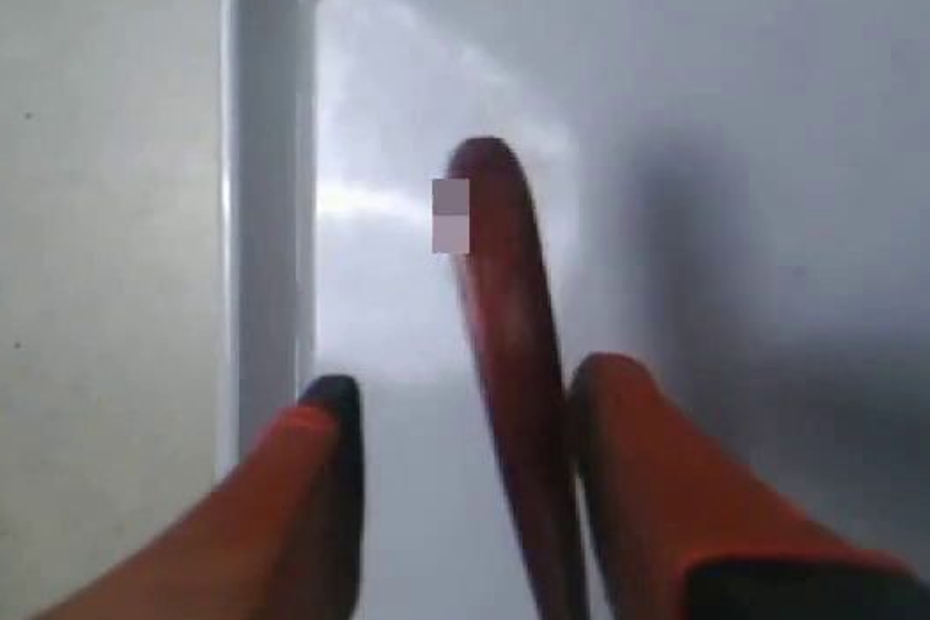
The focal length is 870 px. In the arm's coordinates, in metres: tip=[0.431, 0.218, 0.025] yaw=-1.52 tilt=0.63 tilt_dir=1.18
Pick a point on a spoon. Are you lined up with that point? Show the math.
Spoon: at (511, 300)
Spot straight below the gripper: (602, 370)
Gap right in the picture ≈ 0.011 m (as if seen from straight overhead; perspective puts the point's pixel left of the landing spot)
Gap up in the picture ≈ 0.024 m
Picture right, in the arm's axes = (cos(yaw), sin(yaw)) = (cos(-1.52), sin(-1.52)) = (0.051, -0.999)
Picture up, in the arm's axes = (-sin(yaw), cos(yaw)) = (0.999, 0.051)
Move = gap right × picture right + gap up × picture up = 0.011 × (0.051, -0.999) + 0.024 × (0.999, 0.051) = (0.025, -0.010) m
Goal = tip + move = (0.431, 0.218) + (0.025, -0.010) = (0.456, 0.208) m
Length of the move = √(0.025² + (-0.010)²) = 0.027 m
Lined up (within 0.02 m)? 0.027 ≥ 0.02, so no
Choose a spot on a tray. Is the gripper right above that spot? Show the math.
Tray: at (266, 78)
Spot straight below the gripper: (602, 370)
Gap right in the picture ≈ -0.080 m
Gap up in the picture ≈ 0.052 m
Picture right, in the arm's axes = (cos(yaw), sin(yaw)) = (cos(-1.52), sin(-1.52)) = (0.051, -0.999)
Picture up, in the arm's axes = (-sin(yaw), cos(yaw)) = (0.999, 0.051)
Move = gap right × picture right + gap up × picture up = -0.080 × (0.051, -0.999) + 0.052 × (0.999, 0.051) = (0.048, 0.083) m
Goal = tip + move = (0.431, 0.218) + (0.048, 0.083) = (0.479, 0.301) m
Length of the move = √(0.048² + 0.083²) = 0.096 m
Lined up (within 0.02 m)? 0.096 ≥ 0.02, so no
